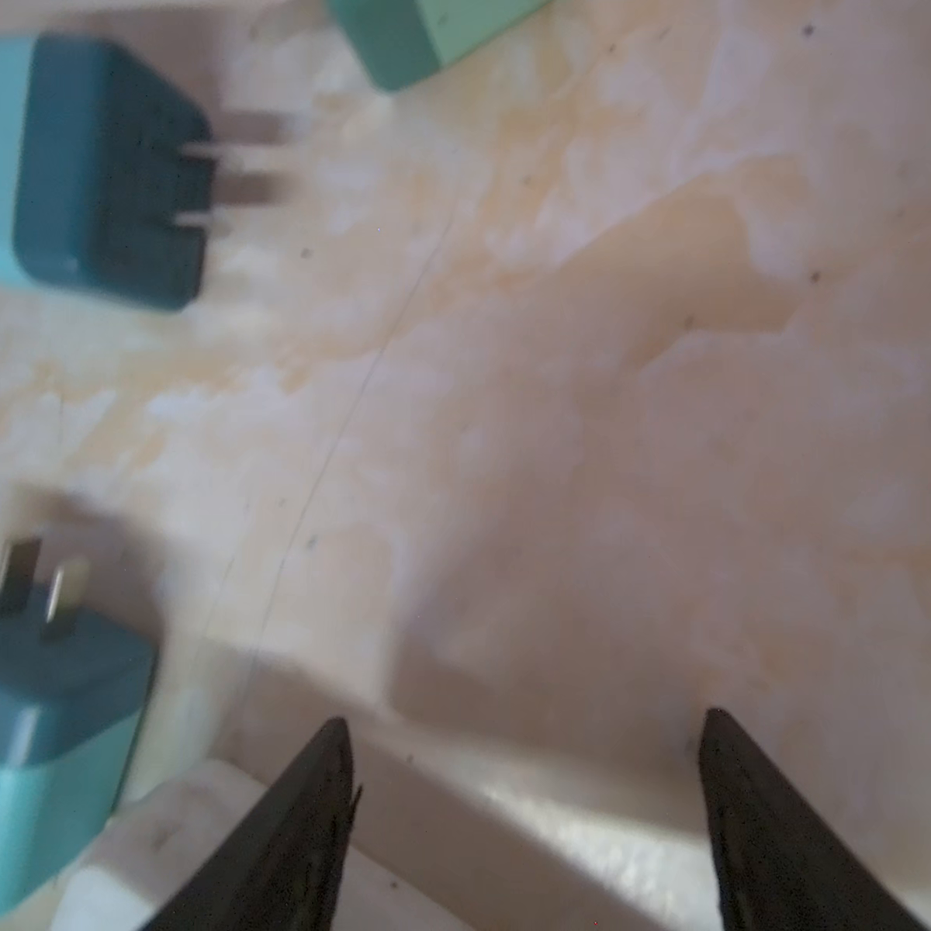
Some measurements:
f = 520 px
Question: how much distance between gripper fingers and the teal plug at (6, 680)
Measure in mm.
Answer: Something like 91mm.

